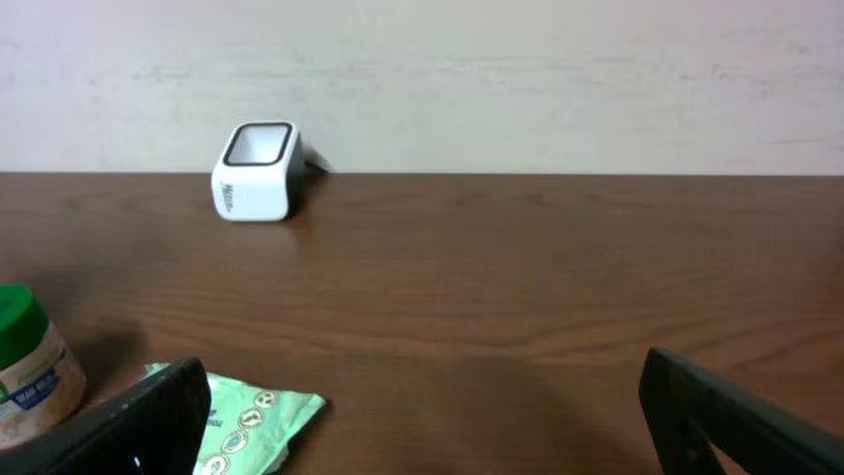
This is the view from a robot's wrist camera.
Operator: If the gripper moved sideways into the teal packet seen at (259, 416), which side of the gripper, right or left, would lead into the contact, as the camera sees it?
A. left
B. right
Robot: A
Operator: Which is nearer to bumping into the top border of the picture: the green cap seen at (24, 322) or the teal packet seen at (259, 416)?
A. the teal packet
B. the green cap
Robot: B
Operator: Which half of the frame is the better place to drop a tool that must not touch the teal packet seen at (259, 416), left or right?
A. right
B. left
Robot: A
